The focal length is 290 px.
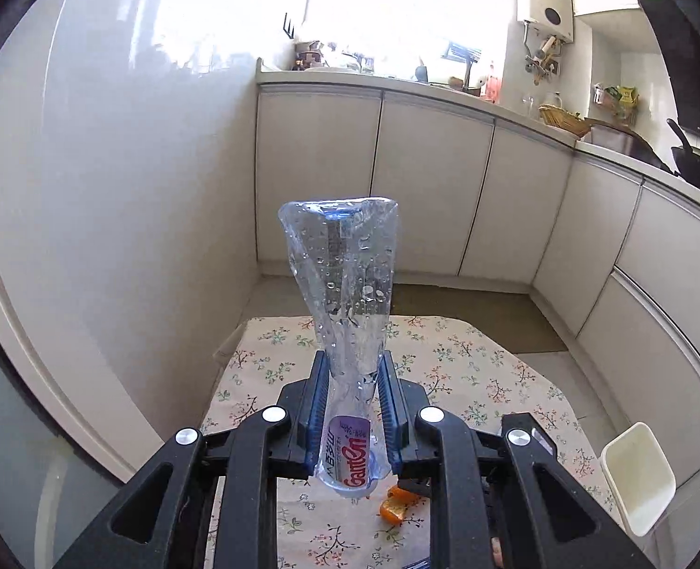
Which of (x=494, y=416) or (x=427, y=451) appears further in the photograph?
(x=494, y=416)

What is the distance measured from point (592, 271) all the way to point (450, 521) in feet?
3.675

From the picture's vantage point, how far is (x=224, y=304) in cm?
76.3

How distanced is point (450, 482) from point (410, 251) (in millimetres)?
1052

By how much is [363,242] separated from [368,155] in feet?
2.875

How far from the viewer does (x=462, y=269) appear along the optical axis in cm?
111.2

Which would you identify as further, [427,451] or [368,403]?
[368,403]

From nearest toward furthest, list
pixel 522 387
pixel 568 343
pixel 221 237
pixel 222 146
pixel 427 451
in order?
pixel 427 451 < pixel 522 387 < pixel 222 146 < pixel 221 237 < pixel 568 343

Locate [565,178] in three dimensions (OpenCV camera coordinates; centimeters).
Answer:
(88.1, -44.1, 87.4)

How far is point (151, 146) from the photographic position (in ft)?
1.110

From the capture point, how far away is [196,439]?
0.063 m

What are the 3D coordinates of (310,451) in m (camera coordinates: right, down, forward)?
(-0.011, 0.046, 0.069)

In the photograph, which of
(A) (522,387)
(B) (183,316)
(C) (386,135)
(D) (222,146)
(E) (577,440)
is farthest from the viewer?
(C) (386,135)

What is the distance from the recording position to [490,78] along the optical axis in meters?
1.135

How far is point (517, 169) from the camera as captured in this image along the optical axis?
0.877 meters

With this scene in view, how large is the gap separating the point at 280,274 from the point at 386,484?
948mm

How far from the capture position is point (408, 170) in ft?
2.941

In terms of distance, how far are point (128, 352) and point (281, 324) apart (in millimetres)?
282

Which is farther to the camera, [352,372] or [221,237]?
[221,237]

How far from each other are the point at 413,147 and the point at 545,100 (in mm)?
1064

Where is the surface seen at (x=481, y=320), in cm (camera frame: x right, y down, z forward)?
(51.1, 13.9, 102.8)

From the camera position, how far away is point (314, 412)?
0.265 feet

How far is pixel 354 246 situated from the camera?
3.77 inches
